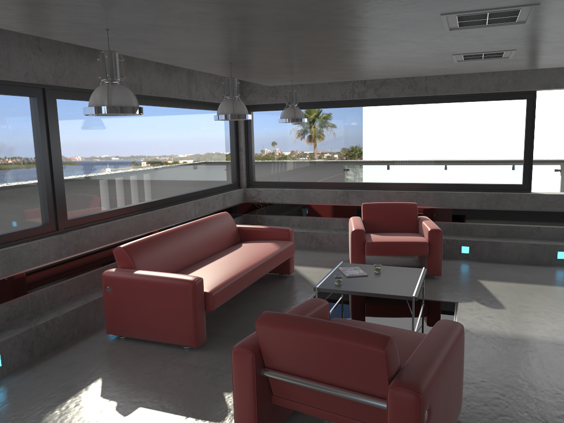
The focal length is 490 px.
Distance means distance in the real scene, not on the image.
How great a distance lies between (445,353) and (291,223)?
5.96m

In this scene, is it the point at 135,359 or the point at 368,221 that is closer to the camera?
the point at 135,359

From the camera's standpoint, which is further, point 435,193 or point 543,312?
point 435,193

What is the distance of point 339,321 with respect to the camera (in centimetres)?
367

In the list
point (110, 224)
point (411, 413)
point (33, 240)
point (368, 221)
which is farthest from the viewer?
point (368, 221)

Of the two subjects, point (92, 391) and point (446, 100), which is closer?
point (92, 391)

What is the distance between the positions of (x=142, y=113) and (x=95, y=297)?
8.20ft

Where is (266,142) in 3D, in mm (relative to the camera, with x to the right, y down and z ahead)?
(-283, -1247, 8814)

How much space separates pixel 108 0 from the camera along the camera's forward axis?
258 cm

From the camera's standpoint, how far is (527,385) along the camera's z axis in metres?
3.68

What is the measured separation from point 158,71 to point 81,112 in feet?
4.61

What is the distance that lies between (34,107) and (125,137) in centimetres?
136

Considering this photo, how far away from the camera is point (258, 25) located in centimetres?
326

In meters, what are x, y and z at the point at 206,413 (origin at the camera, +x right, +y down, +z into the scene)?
(-0.53, 1.42, 3.42)

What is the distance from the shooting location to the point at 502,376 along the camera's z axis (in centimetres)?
383

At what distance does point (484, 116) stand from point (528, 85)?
0.72 metres

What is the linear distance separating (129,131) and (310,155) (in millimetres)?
3422

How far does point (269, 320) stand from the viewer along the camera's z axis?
9.22 feet

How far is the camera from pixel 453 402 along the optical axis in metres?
2.96

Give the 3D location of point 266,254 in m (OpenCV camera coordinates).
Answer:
(-0.18, 0.51, 5.77)

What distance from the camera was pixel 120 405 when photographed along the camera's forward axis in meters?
3.55

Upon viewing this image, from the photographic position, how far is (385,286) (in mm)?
4779

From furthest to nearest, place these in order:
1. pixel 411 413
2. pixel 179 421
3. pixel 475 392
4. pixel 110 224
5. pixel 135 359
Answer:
1. pixel 110 224
2. pixel 135 359
3. pixel 475 392
4. pixel 179 421
5. pixel 411 413
